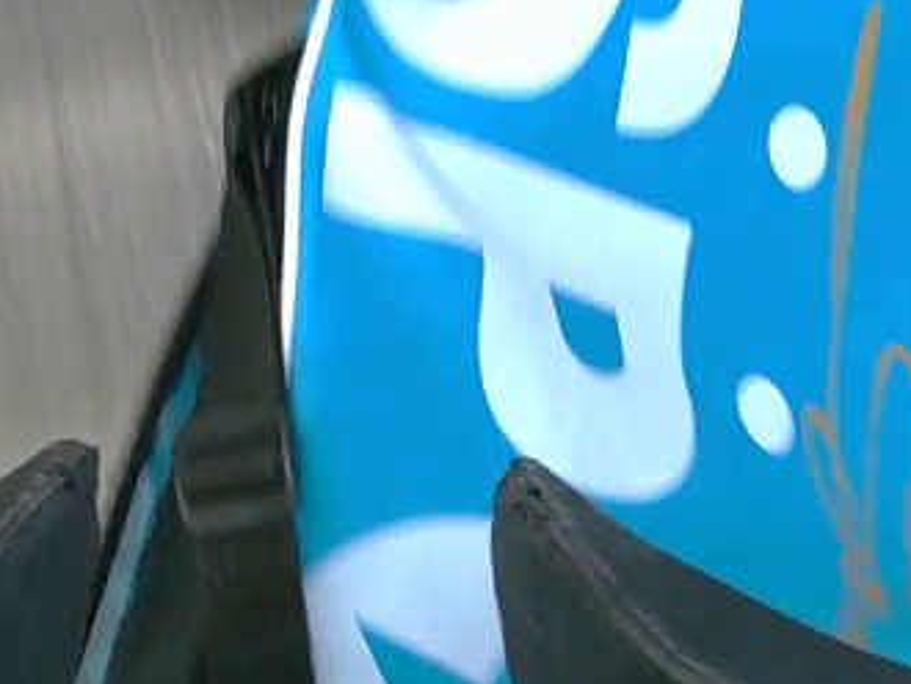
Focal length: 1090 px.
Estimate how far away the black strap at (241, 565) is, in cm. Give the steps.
Physical size ≈ 1.7 cm
Endpoints: (201, 569), (300, 560)
Size in the image = √((300 − 201)² + (569 − 560)²) = 99 px
Distance = focal length × physical size / size in the image = 1090 × 1.7 / 99 = 18.7 cm
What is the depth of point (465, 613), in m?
0.201
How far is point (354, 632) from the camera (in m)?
0.193
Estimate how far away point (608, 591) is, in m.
0.095
